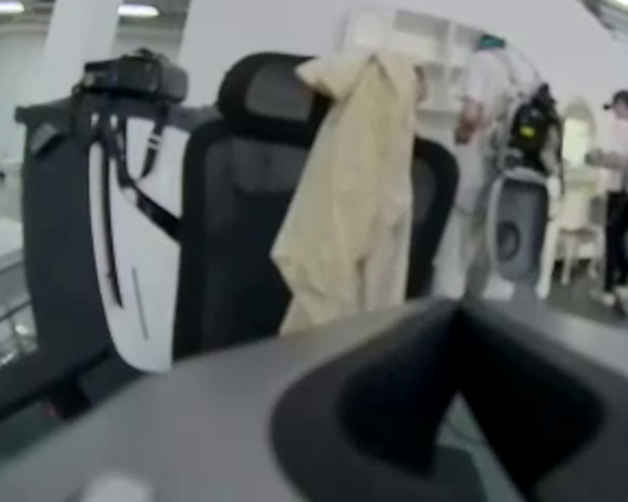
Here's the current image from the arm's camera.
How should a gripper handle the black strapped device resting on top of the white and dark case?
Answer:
Grip its body gently and avoid snagging the straps
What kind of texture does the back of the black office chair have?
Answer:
A see-through mesh
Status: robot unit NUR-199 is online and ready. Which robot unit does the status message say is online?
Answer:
NUR-199
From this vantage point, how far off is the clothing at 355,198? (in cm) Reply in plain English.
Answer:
That's 43.9 cm.
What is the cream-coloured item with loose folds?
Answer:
It is a piece of cloth or a garment draped over the chair.
